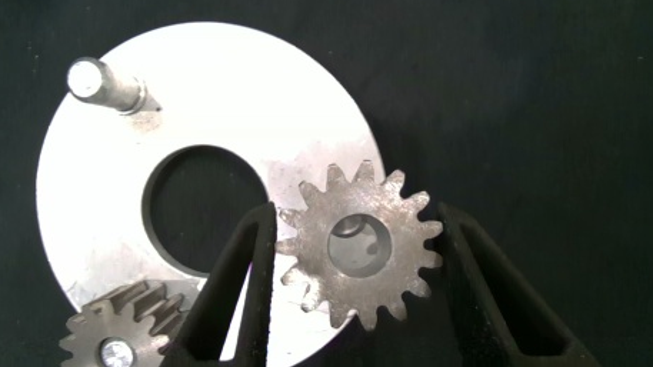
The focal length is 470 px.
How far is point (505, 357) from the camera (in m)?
0.076
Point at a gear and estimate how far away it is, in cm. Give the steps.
Location: (360, 209)
Endpoints: (357, 313), (363, 161)
Apparent size = sqrt((363 - 357)**2 + (313 - 161)**2) = 152 px
Actual size ~ 3.6 cm
Depth = focal length * actual size / apparent size = 470 * 3.6 / 152 = 11.1 cm
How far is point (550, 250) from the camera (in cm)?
17.2
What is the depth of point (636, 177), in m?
0.165
